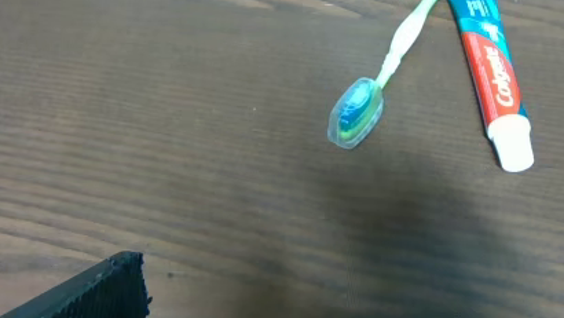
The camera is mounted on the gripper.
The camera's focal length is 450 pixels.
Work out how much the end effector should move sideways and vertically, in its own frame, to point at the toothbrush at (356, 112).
right 4 mm, down 29 mm
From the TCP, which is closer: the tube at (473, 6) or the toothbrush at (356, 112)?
toothbrush
